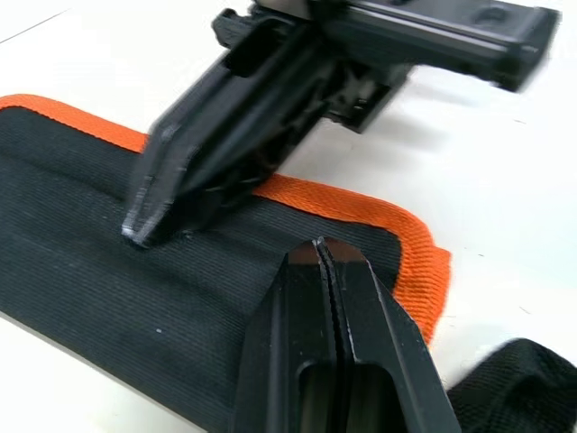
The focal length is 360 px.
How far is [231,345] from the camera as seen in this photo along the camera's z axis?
0.09 m

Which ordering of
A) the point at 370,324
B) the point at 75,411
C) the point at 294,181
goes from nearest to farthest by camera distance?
the point at 370,324 → the point at 75,411 → the point at 294,181

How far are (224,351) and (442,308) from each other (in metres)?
0.06

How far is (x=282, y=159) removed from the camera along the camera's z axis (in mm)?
114

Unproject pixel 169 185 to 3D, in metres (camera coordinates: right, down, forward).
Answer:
(-0.030, -0.008, 0.091)

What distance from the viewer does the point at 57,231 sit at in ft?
0.36

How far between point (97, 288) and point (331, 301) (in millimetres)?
68

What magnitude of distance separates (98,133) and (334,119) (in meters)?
0.09

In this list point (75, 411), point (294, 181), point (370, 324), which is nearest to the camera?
point (370, 324)

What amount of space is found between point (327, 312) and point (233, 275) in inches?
1.51

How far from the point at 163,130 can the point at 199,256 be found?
0.04m

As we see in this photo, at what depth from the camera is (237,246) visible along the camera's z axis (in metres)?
0.10

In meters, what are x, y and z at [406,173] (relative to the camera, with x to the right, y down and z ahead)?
(0.044, -0.015, 0.133)

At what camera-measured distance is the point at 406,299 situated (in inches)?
3.66

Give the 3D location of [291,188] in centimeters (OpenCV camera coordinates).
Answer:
(0.1, -0.8, 11.6)

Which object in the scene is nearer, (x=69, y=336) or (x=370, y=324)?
(x=370, y=324)

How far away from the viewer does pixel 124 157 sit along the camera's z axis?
12.3 cm

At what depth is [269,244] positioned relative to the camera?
0.343ft

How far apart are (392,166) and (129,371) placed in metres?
0.11

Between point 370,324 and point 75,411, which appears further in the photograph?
point 75,411

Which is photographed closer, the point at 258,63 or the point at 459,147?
the point at 258,63

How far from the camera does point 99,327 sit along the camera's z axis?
3.66 inches

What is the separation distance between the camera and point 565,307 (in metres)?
0.10
